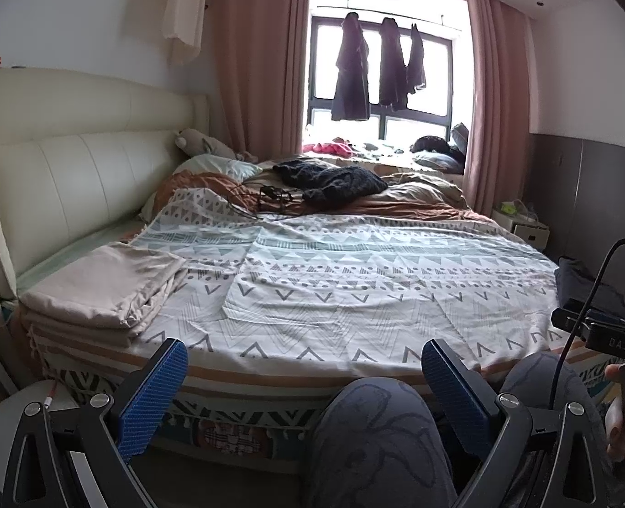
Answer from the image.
The surface at column 503, row 179 is at a depth of 175.0 centimeters.
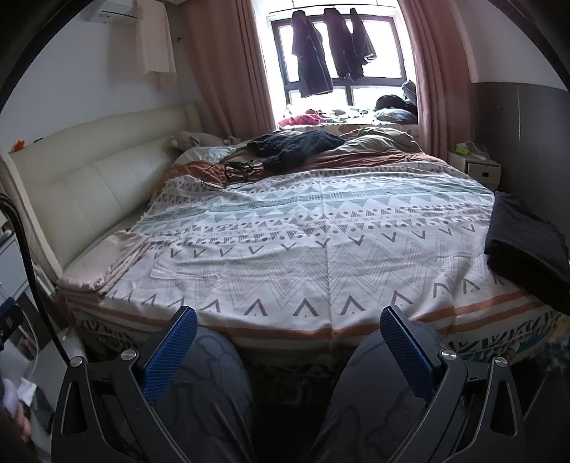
The surface at column 282, row 171 is at a depth of 110.7 centimeters.
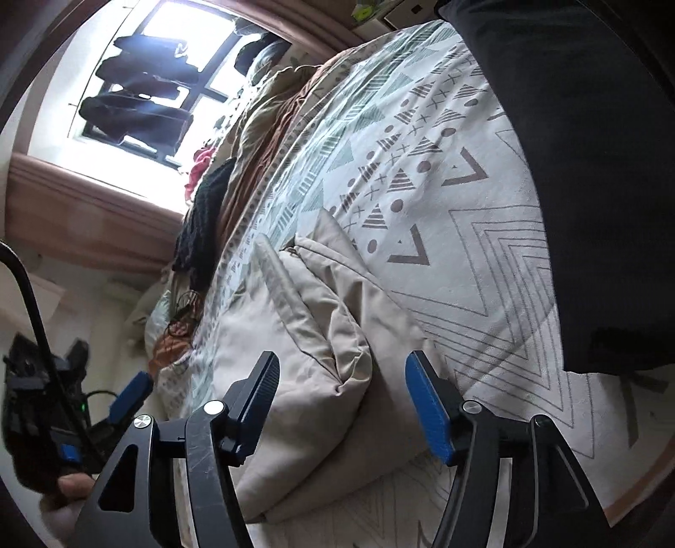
The surface at column 359, row 464 is at a depth of 15.2 centimeters.
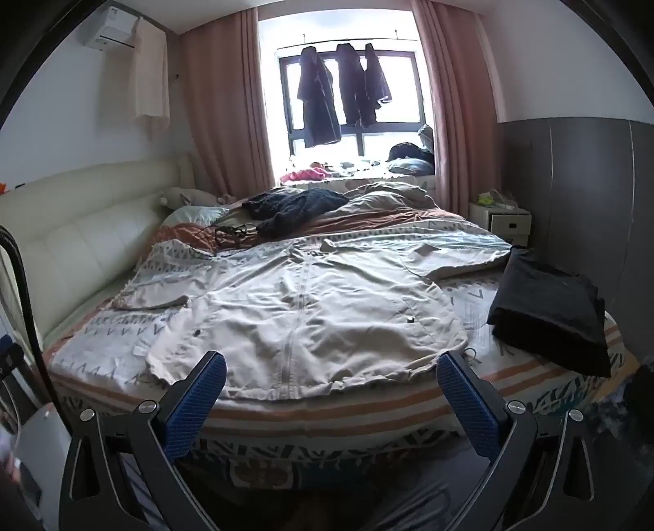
The surface at column 478, row 132 is at a depth of 145.1 centimeters.
